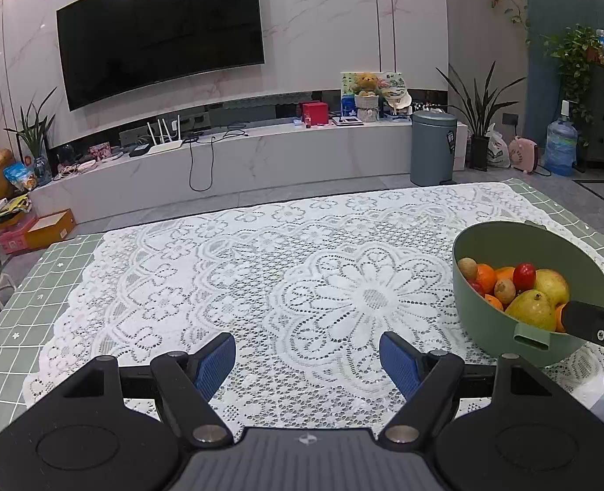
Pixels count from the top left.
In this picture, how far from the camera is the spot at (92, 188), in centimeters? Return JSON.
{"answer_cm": 165.1}
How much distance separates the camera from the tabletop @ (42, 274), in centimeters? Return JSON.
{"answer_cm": 49.8}
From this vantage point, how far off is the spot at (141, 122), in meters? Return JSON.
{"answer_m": 1.758}
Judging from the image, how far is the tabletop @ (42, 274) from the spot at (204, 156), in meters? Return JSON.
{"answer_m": 1.302}
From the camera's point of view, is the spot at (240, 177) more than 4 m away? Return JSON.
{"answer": false}
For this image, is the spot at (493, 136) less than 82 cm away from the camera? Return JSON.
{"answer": false}
